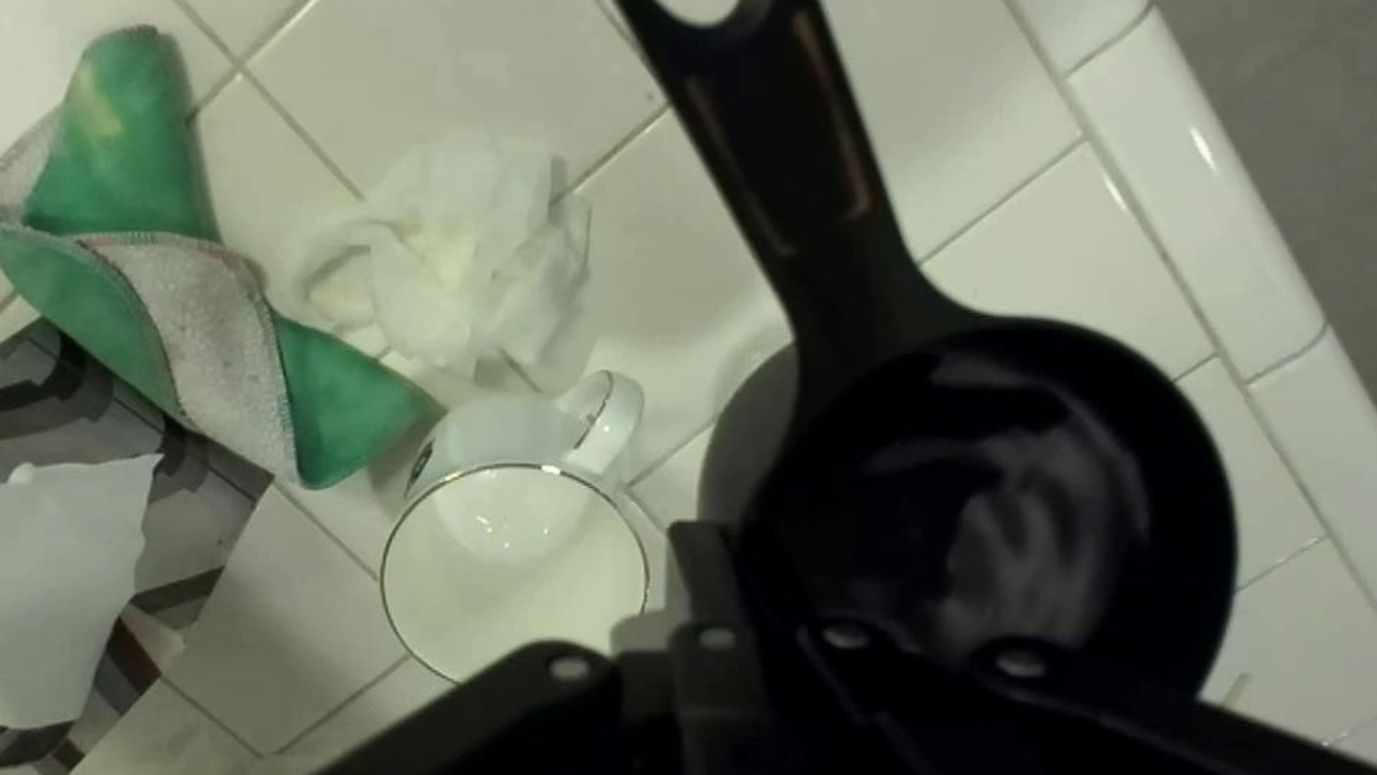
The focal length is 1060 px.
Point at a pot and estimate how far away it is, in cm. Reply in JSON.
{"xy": [994, 501], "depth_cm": 18.6}
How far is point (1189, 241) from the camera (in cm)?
41.7
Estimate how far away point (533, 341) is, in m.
0.424
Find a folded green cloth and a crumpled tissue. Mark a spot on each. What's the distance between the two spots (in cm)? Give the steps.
Folded green cloth: at (125, 176), depth: about 39.3 cm
Crumpled tissue: at (458, 255), depth: about 40.2 cm
Offset across the image: about 12.5 cm
Depth offset = 40.2 - 39.3 = 0.9 cm
Total distance = sqrt(offset across the image^2 + depth offset^2) = sqrt(12.5^2 + 0.9^2) = 12.5 cm
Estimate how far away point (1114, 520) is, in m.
0.180
